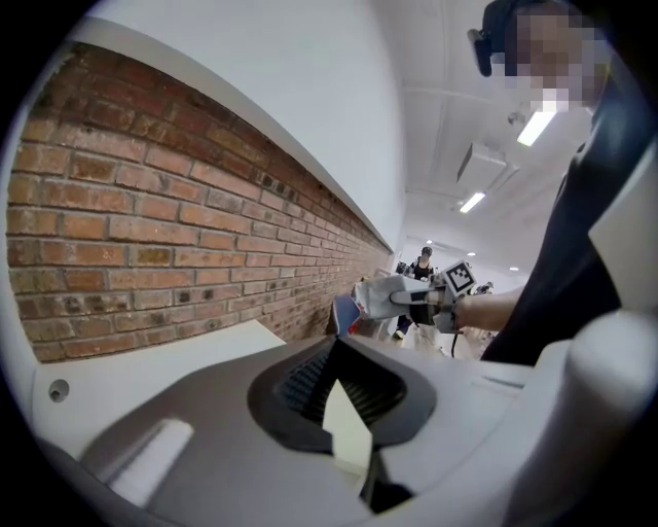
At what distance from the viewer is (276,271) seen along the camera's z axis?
682 mm

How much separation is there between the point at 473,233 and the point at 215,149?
214.21 inches

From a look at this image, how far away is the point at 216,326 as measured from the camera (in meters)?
0.466

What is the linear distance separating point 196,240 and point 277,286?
0.418 m

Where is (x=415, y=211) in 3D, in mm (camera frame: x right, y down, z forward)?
(2611, -1561, 4295)

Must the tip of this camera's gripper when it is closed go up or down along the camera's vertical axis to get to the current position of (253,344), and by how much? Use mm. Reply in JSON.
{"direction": "down", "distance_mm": 245}

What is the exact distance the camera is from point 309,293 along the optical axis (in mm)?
1016

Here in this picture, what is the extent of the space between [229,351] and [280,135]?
2.255 feet

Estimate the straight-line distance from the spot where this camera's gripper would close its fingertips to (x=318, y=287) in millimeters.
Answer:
1001

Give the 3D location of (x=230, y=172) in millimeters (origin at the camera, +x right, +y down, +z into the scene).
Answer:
(-301, -270, 379)

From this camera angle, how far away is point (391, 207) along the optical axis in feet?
6.464

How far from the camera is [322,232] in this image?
93.4 centimetres

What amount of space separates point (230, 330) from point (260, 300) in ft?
0.597

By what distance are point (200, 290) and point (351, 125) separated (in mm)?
894

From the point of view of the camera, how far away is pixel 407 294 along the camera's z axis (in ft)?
1.070

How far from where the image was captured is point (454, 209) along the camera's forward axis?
331.8 centimetres

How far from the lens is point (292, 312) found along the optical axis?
0.887m

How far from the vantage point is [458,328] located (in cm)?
28.1

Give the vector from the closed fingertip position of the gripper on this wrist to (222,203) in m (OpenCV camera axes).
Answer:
(-0.334, -0.230, 0.283)

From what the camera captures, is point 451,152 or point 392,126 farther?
point 451,152

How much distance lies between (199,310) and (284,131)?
23.58 inches

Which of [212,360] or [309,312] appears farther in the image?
[309,312]

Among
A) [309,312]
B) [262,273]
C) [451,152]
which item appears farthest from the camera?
[451,152]

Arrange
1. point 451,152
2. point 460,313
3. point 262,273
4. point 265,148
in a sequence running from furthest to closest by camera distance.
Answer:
point 451,152
point 262,273
point 265,148
point 460,313

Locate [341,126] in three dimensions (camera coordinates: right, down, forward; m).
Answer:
(0.045, -0.568, 0.521)

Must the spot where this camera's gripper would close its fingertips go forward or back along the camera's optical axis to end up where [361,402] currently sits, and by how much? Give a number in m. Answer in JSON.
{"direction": "back", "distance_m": 0.034}

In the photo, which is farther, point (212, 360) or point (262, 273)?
point (262, 273)
